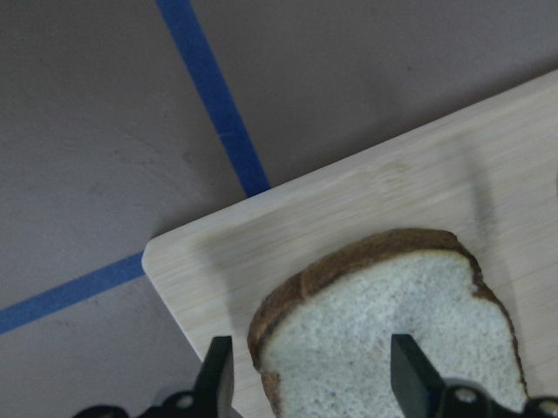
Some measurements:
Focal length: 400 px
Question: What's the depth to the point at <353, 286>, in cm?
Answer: 14.4 centimetres

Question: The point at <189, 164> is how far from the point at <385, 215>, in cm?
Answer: 7.5 centimetres

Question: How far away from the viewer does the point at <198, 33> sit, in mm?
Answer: 132 millimetres

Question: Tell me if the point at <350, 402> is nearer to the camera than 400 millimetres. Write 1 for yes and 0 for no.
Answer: 1

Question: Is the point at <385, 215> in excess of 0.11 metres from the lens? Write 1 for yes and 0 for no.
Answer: 1

